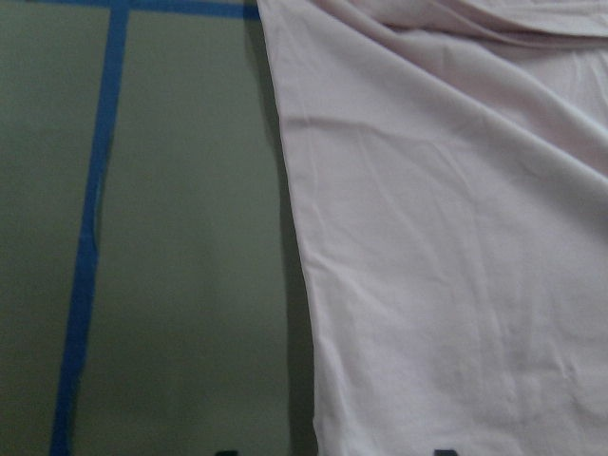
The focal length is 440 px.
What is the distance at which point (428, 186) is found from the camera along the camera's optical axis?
9.41 inches

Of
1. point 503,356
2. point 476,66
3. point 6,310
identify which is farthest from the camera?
point 476,66

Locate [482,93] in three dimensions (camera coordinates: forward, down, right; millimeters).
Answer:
(256, -79, 103)

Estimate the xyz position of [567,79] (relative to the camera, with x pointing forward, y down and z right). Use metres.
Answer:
(0.267, -0.092, 0.160)

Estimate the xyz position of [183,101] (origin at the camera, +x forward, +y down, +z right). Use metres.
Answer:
(0.232, -0.068, -0.063)

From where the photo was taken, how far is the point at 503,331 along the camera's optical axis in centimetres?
22.7

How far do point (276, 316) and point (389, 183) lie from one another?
0.301 ft

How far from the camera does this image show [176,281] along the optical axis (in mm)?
211

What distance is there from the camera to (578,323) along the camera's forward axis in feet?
0.76

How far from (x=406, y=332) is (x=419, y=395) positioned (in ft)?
0.10

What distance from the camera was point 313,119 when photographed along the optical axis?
0.782ft

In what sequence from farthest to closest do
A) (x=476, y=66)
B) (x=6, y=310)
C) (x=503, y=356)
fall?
(x=476, y=66), (x=503, y=356), (x=6, y=310)

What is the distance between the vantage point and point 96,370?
197 millimetres

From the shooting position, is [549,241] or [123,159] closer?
[123,159]

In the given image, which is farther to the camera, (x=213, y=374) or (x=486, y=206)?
(x=486, y=206)

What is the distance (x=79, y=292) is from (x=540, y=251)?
9.25 inches

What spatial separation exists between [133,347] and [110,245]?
4.9 cm

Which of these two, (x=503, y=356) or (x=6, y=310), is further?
(x=503, y=356)

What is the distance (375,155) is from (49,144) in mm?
165

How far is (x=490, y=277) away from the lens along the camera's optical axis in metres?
0.23

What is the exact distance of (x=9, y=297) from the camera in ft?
0.65

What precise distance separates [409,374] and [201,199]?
5.29 inches

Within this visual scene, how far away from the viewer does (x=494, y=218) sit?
0.787 ft
